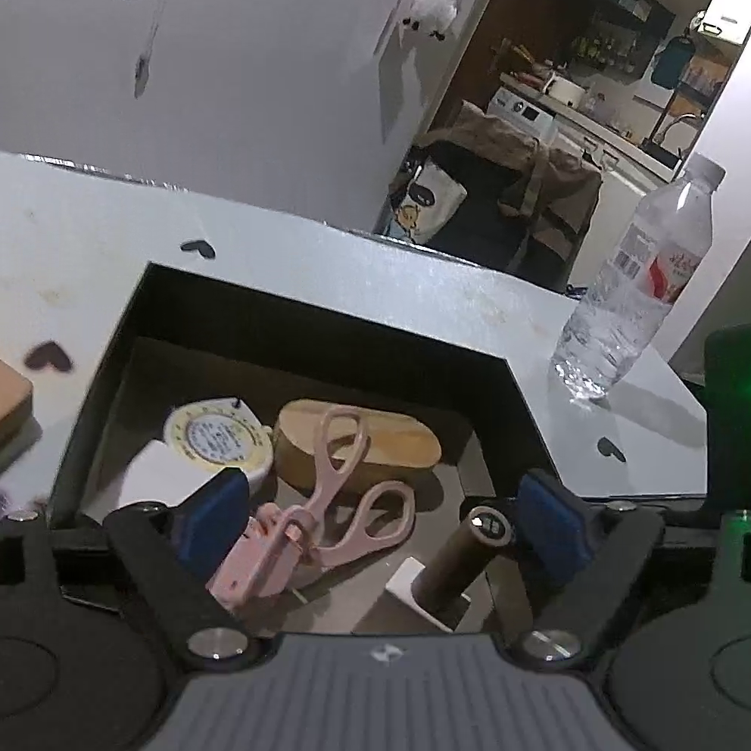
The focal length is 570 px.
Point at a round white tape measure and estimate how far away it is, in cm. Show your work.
Position in the image: (219, 435)
Edges: (173, 411), (272, 458)
Apparent size = √((272 - 173)² + (458 - 411)²) = 110 px
Physical size ≈ 5.0 cm
Depth = focal length · physical size / apparent size = 570 · 5.0 / 110 = 25.9 cm
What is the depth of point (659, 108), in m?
2.273
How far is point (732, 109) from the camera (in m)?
1.454
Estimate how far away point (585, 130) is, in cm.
215.8
